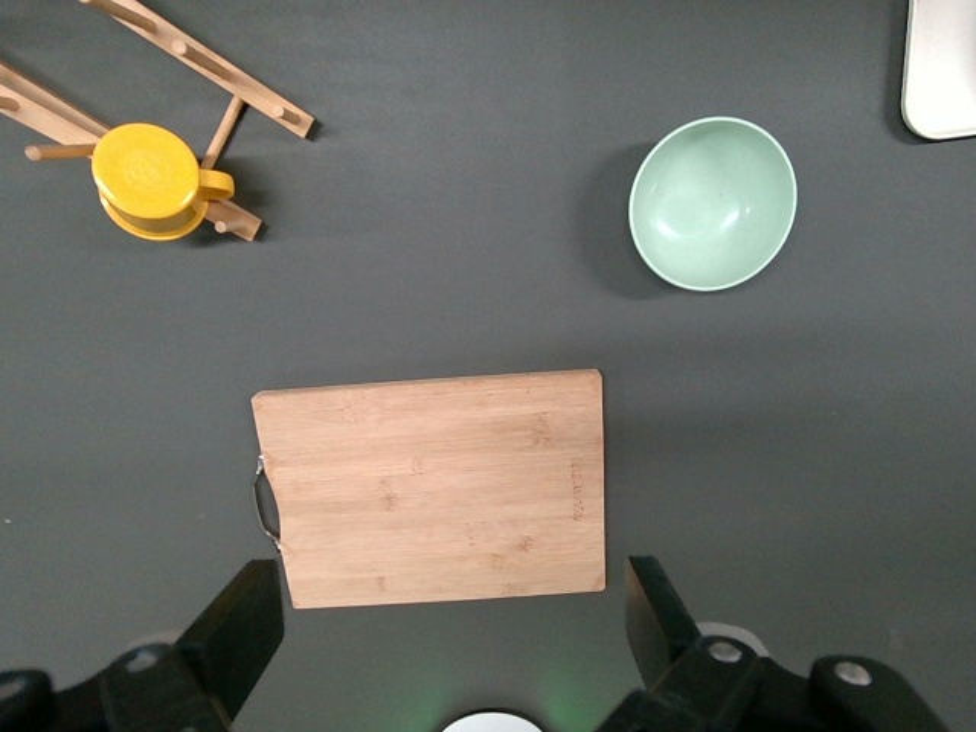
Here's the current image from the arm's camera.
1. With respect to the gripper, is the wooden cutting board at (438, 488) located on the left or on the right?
left
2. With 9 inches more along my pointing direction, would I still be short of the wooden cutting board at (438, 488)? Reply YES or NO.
YES.
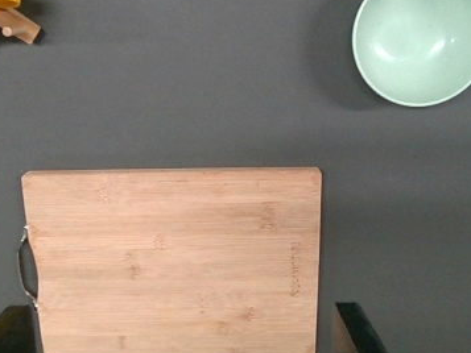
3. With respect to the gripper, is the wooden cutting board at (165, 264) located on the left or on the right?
left
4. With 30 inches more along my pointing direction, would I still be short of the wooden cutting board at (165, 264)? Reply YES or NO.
NO.
